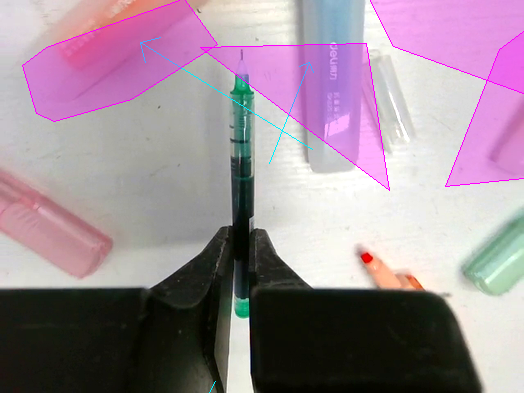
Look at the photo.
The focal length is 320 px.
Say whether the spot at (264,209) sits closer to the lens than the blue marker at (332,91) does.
No
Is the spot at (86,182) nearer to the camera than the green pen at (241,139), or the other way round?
The green pen at (241,139)
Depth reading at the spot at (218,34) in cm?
13.3 centimetres
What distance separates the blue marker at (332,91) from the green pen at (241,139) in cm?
4.3 centimetres
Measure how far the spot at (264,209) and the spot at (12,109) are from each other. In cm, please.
12.4 centimetres
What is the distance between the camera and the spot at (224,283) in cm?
9.0 centimetres
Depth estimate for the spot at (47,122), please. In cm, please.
14.4 centimetres
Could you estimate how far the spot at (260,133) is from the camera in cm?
15.2 centimetres
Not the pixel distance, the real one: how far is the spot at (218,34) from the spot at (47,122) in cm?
8.7 centimetres
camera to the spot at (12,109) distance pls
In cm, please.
14.1 centimetres
